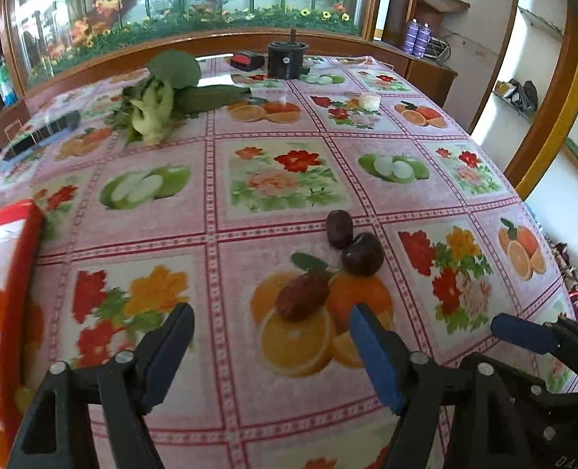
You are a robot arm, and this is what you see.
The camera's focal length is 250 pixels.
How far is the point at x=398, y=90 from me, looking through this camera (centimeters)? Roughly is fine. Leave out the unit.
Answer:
37
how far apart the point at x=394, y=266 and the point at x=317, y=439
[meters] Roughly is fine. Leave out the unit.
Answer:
0.12
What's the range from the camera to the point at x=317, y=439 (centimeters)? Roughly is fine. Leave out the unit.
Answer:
10
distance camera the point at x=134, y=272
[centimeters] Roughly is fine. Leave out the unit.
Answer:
14
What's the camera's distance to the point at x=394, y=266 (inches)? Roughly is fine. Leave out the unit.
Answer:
7
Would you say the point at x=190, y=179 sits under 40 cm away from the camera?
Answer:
Yes
